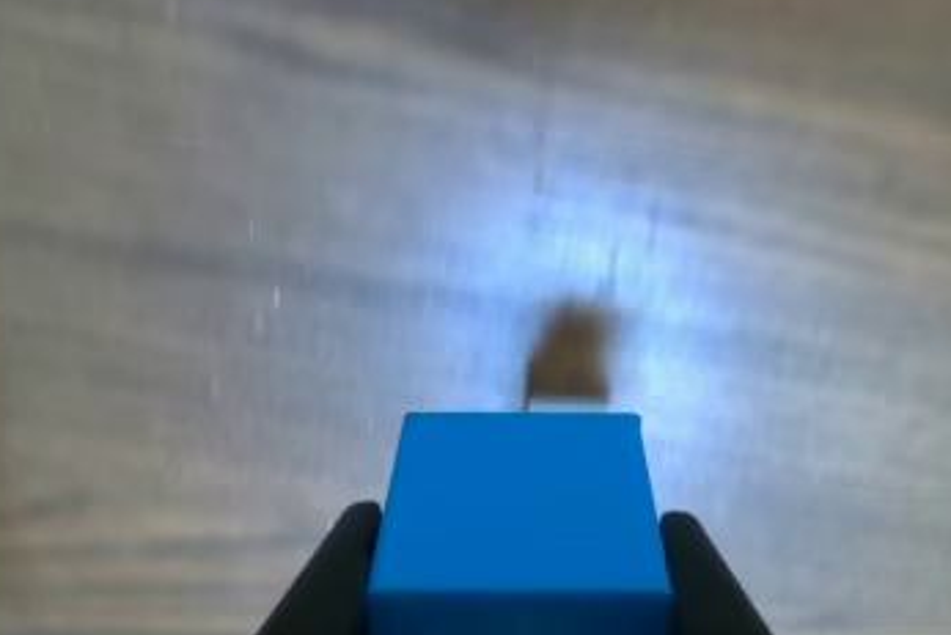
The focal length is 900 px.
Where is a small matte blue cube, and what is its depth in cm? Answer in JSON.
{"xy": [518, 581], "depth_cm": 7.7}
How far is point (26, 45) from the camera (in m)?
0.265
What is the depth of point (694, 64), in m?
0.255
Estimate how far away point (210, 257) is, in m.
0.277
